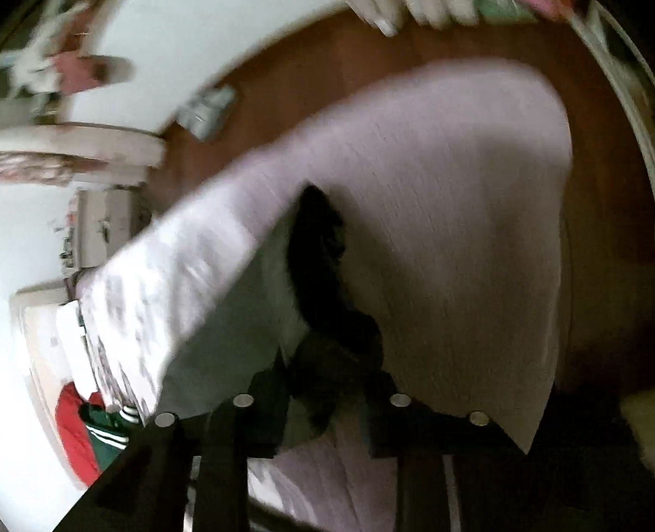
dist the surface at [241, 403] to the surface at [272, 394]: 1.3 centimeters
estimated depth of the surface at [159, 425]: 6.1 centimeters
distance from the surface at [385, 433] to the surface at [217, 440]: 5.1 centimeters
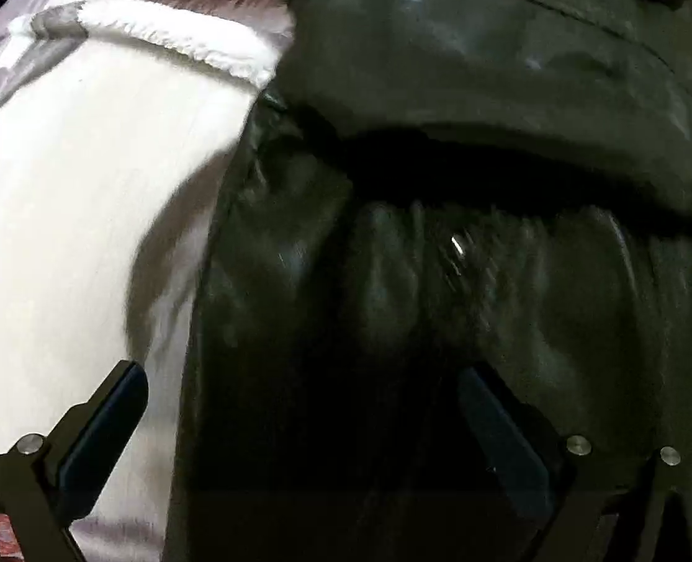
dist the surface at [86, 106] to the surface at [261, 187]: 17.0 centimeters
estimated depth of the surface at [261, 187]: 13.2 centimeters
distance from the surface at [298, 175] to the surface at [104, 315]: 12.1 centimeters
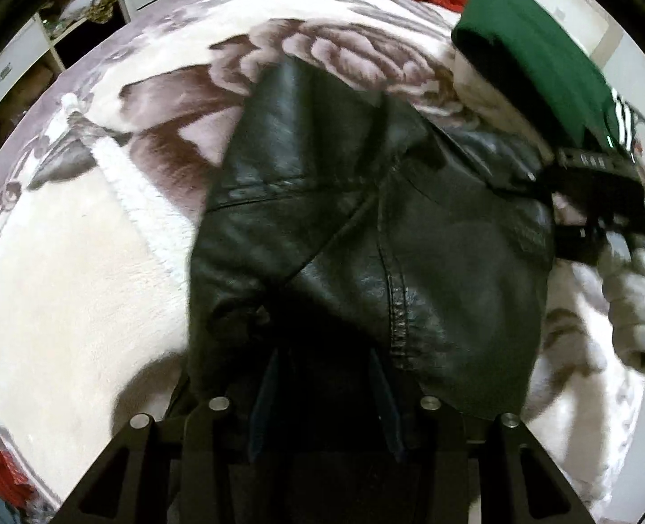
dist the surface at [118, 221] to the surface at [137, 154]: 6.1 centimeters
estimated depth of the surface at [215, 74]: 22.3 centimeters
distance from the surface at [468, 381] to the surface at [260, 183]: 18.1 centimeters
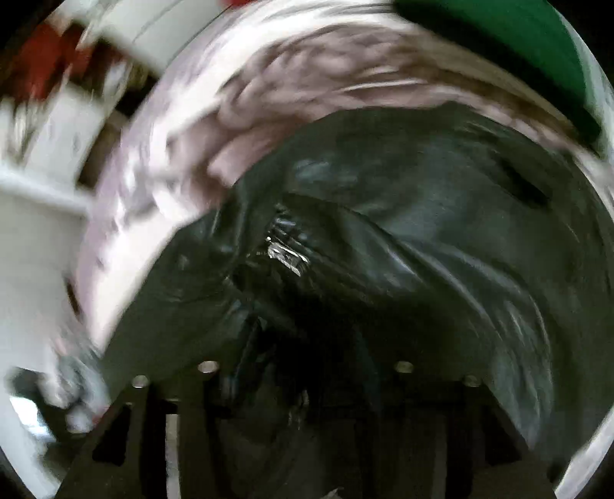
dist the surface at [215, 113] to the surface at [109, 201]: 36.5 centimeters
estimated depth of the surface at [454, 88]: 15.8 centimeters
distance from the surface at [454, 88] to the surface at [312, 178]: 19.0 centimeters
